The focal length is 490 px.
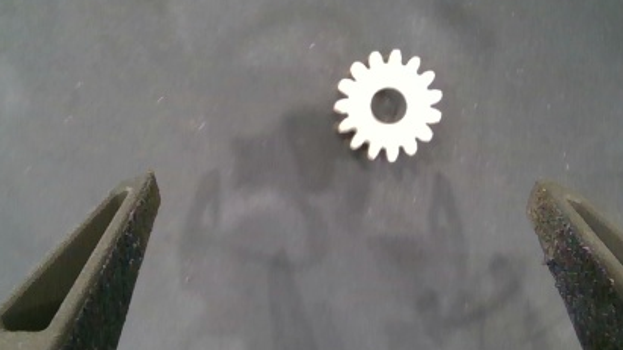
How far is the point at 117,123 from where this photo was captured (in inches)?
8.37

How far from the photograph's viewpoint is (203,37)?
0.21m

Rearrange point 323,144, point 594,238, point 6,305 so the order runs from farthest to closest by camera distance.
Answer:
point 323,144 > point 594,238 > point 6,305

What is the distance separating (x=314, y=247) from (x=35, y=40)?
149mm

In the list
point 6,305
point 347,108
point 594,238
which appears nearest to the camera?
point 6,305

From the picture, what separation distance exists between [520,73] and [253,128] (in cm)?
12.1

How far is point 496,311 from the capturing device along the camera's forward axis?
23.2 centimetres

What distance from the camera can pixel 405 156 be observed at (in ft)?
0.73

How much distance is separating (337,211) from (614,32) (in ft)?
0.48

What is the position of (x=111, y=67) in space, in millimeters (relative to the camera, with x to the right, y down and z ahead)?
(-85, -46, 210)

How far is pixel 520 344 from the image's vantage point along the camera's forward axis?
0.23 meters

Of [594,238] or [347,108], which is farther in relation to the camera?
[347,108]

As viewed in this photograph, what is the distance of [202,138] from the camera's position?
0.22m

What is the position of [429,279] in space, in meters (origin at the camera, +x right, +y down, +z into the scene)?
(0.055, 0.049, 0.229)

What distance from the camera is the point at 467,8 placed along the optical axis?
0.718ft

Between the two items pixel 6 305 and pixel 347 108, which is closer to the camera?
pixel 6 305

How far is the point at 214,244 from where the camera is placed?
8.68 inches

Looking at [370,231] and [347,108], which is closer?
[347,108]

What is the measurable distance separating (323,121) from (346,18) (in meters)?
0.04

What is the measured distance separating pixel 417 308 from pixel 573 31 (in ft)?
0.47

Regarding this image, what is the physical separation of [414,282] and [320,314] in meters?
0.05

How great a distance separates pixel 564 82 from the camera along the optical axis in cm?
22.5

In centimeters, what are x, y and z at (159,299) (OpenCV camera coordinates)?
(-6.9, 5.7, 22.1)
